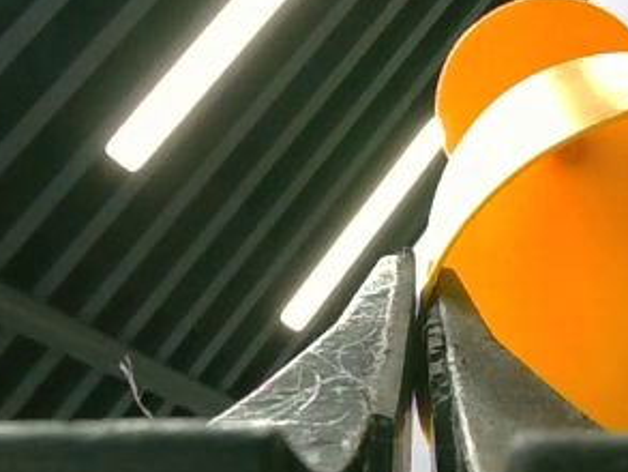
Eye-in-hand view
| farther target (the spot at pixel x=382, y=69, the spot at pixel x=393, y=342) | the spot at pixel x=382, y=69 |
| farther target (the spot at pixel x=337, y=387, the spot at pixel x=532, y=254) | the spot at pixel x=532, y=254 |
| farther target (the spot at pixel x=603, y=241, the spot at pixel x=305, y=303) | the spot at pixel x=305, y=303 |
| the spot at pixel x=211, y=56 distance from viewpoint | 2031 mm |
